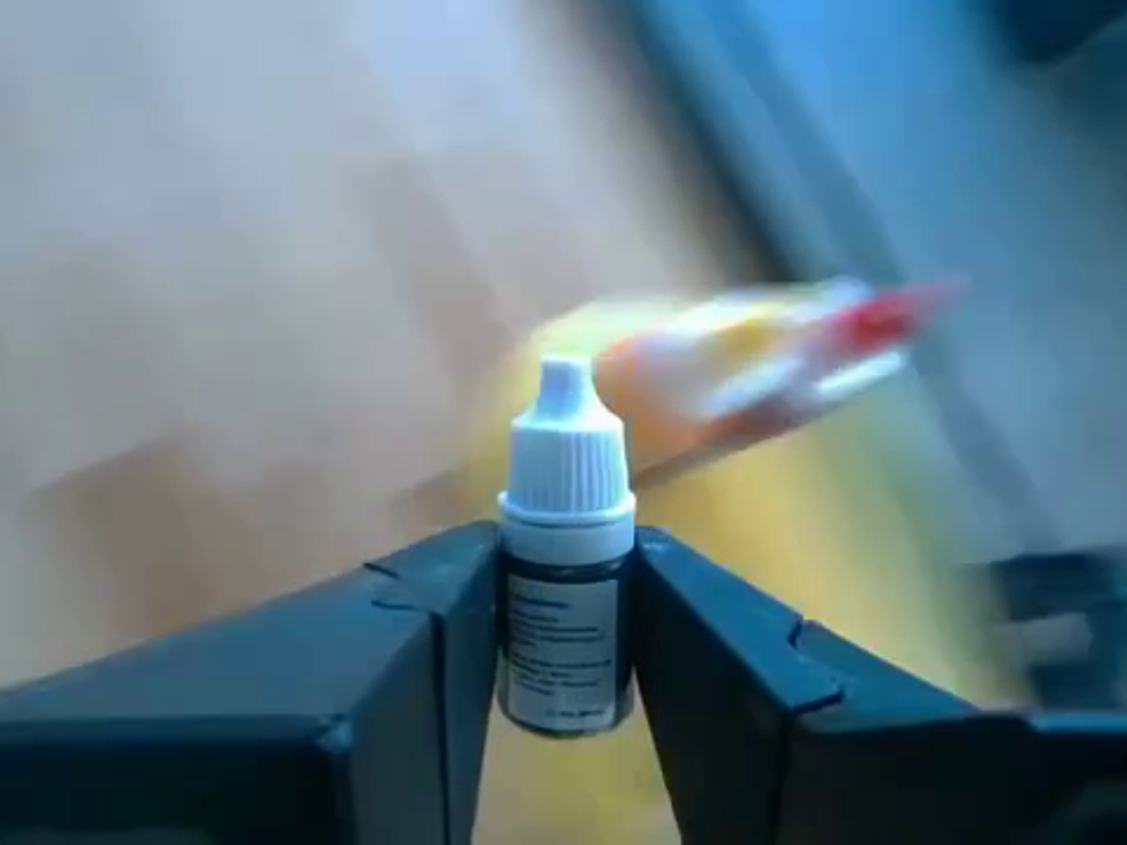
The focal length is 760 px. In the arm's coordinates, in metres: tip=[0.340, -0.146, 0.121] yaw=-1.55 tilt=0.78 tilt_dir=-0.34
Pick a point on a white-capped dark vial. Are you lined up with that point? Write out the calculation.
White-capped dark vial: pixel (567, 590)
Spot straight below the gripper: (573, 553)
Gap right in the image ≈ -0.007 m
Gap up in the image ≈ -0.007 m
Image right, in the arm's axes = (cos(yaw), sin(yaw)) = (cos(-1.55), sin(-1.55)) = (0.021, -1.000)
Image up, in the arm's axes = (-sin(yaw), cos(yaw)) = (1.000, 0.021)
Move = gap right × image right + gap up × image up = -0.007 × (0.021, -1.000) + (-0.007) × (1.000, 0.021) = (-0.007, 0.007) m
New position = tip + move = (0.340, -0.146) + (-0.007, 0.007) = (0.333, -0.139) m
Distance to move = √((-0.007)² + 0.007²) = 0.010 m
Lined up (within 0.02 m)? 0.010 < 0.02, so yes
